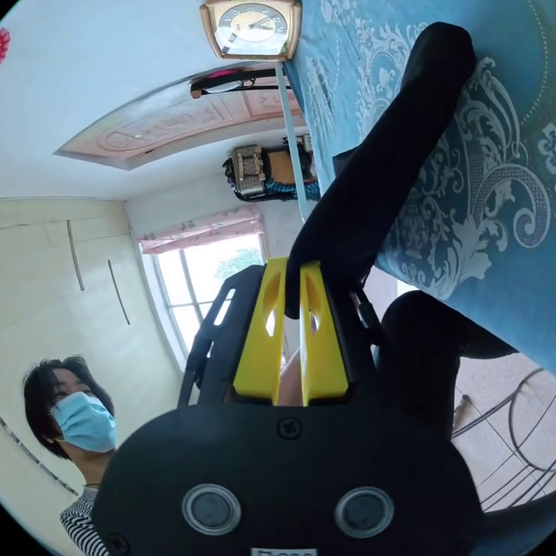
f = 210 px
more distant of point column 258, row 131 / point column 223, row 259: point column 223, row 259
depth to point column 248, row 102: 1.83 m
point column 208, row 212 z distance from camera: 4.28 m
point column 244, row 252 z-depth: 4.72 m
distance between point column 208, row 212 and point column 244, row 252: 1.19 m
